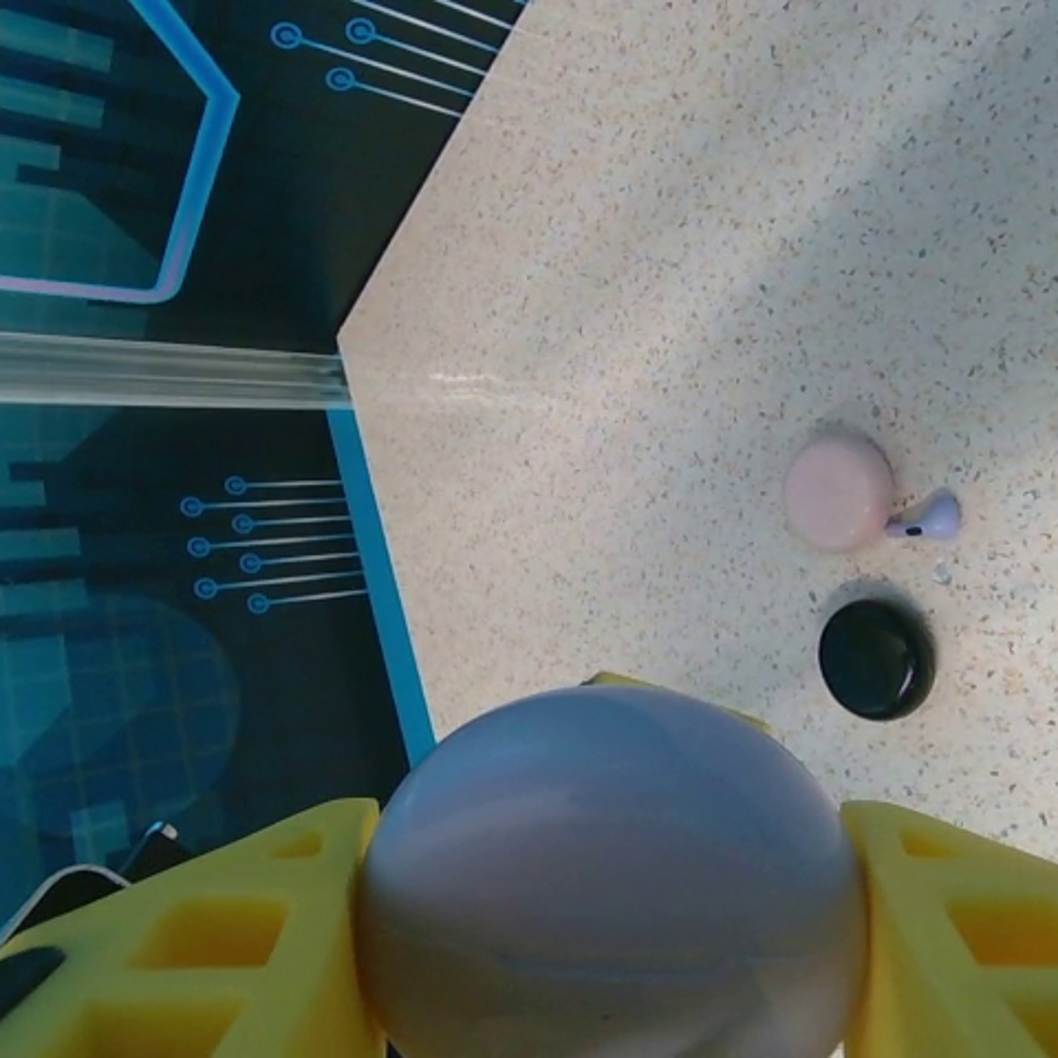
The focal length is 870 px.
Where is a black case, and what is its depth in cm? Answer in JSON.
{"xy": [878, 657], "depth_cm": 33.7}
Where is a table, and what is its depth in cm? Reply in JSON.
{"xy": [779, 199], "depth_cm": 38.4}
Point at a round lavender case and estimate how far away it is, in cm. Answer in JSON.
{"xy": [613, 937], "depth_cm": 7.7}
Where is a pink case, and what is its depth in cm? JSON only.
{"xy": [840, 490], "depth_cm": 35.0}
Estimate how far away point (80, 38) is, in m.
0.475
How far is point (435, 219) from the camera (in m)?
0.628
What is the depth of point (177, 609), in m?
0.690
